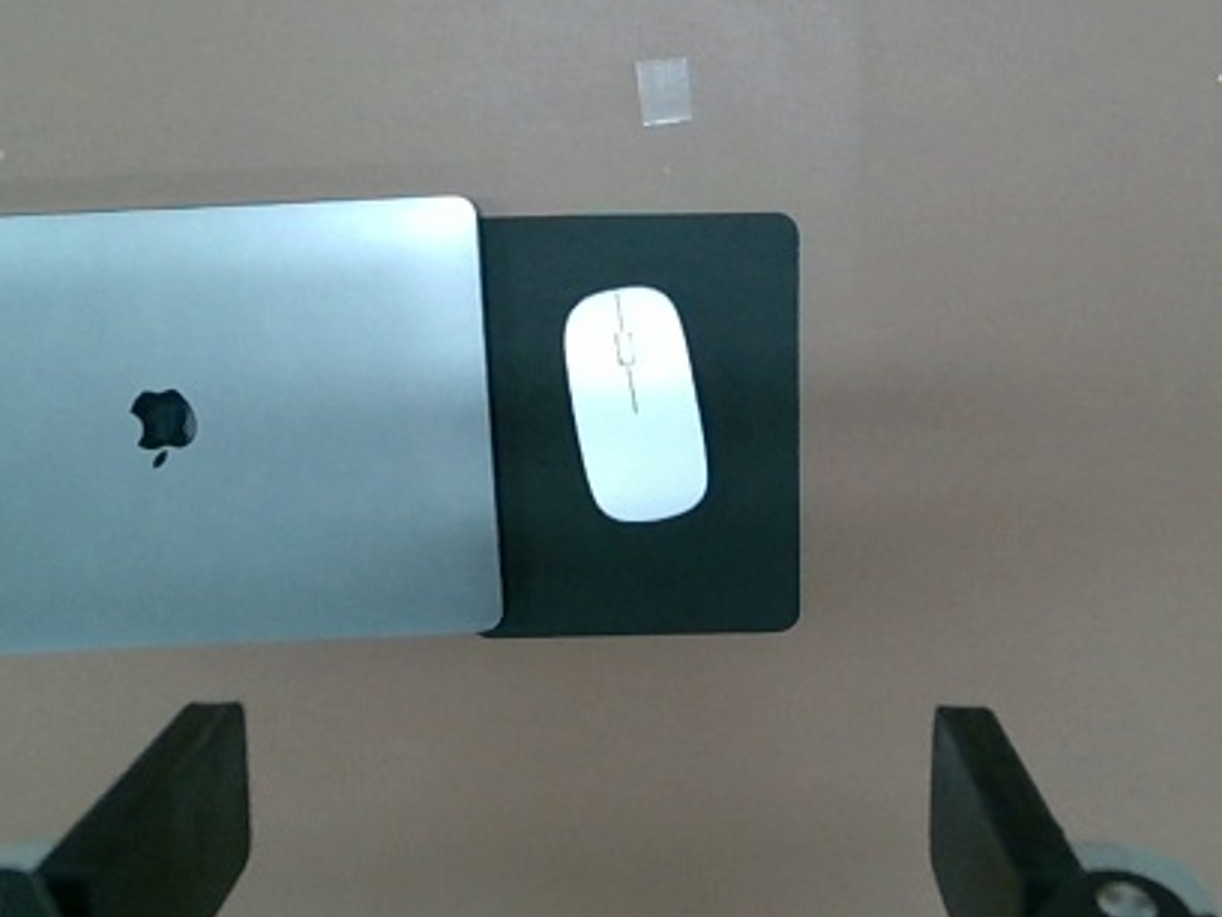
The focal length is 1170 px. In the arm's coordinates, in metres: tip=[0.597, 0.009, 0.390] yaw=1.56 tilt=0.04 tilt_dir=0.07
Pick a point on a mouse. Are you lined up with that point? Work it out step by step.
Mouse: pixel (627, 349)
Going straight down, the gripper lands at: (641, 323)
Error right in the image ≈ -0.007 m
Error up in the image ≈ -0.011 m
Image right, in the arm's axes = (cos(yaw), sin(yaw)) = (cos(1.56), sin(1.56)) = (0.011, 1.000)
Image up, in the arm's axes = (-sin(yaw), cos(yaw)) = (-1.000, 0.011)
Move = error right × image right + error up × image up = -0.007 × (0.011, 1.000) + (-0.011) × (-1.000, 0.011) = (0.011, -0.007) m
Target = tip + move = (0.597, 0.009) + (0.011, -0.007) = (0.608, 0.002) m
Length of the move = √(0.011² + (-0.007)²) = 0.013 m
Lined up (within 0.02 m)? 0.013 < 0.02, so yes
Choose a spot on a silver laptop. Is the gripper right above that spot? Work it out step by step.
Silver laptop: pixel (193, 424)
Going straight down, the gripper lands at: (641, 323)
Error right in the image ≈ -0.213 m
Error up in the image ≈ -0.044 m
Image right, in the arm's axes = (cos(yaw), sin(yaw)) = (cos(1.56), sin(1.56)) = (0.011, 1.000)
Image up, in the arm's axes = (-sin(yaw), cos(yaw)) = (-1.000, 0.011)
Move = error right × image right + error up × image up = -0.213 × (0.011, 1.000) + (-0.044) × (-1.000, 0.011) = (0.042, -0.213) m
Target = tip + move = (0.597, 0.009) + (0.042, -0.213) = (0.639, -0.204) m
Length of the move = √(0.042² + (-0.213)²) = 0.217 m
Lined up (within 0.02 m)? 0.217 ≥ 0.02, so no
